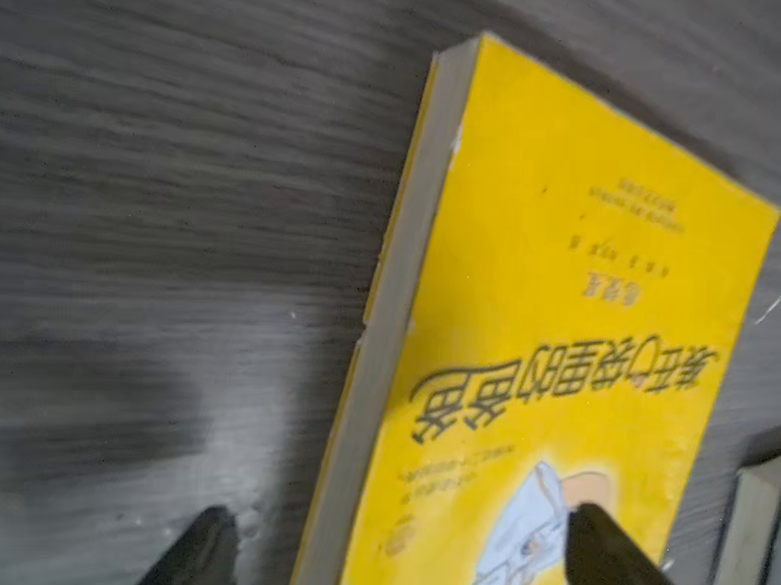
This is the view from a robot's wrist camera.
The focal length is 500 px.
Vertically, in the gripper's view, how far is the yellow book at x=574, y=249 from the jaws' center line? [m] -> up: 0.032 meters
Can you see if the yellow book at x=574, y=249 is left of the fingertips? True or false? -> false
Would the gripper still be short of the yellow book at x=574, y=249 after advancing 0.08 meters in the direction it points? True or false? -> false
